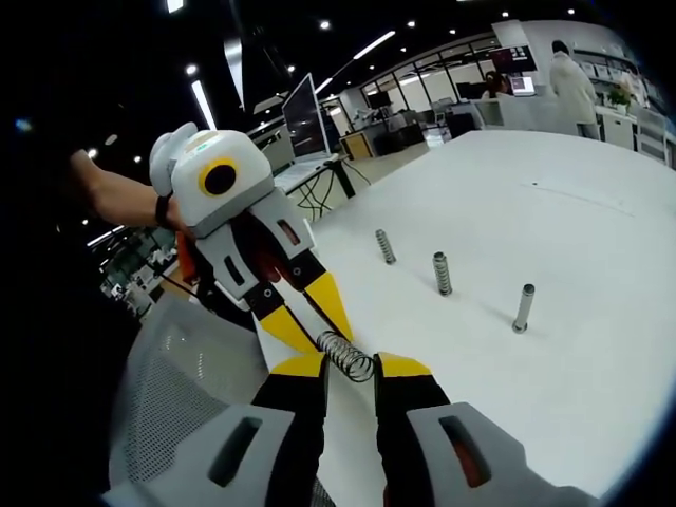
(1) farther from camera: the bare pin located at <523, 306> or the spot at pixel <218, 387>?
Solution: The spot at pixel <218, 387>.
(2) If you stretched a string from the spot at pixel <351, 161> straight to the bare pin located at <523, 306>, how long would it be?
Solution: 574 cm.
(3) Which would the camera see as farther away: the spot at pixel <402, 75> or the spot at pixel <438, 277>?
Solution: The spot at pixel <402, 75>.
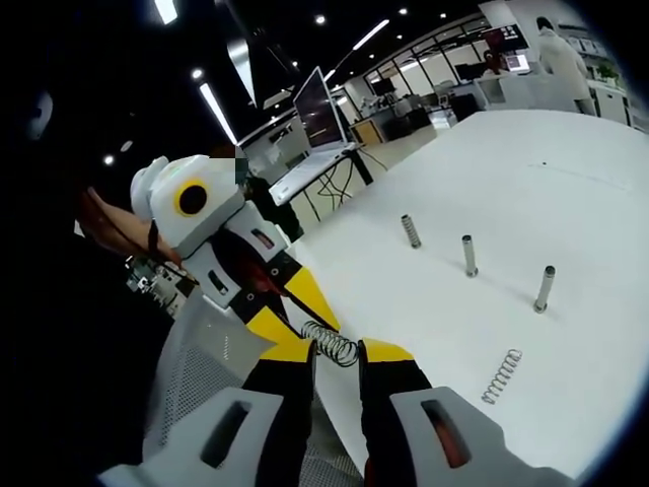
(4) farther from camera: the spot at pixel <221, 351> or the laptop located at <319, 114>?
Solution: The laptop located at <319, 114>.
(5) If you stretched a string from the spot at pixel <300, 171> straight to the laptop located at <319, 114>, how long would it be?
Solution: 20 cm.
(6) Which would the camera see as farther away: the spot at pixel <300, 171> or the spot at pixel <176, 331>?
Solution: The spot at pixel <300, 171>.
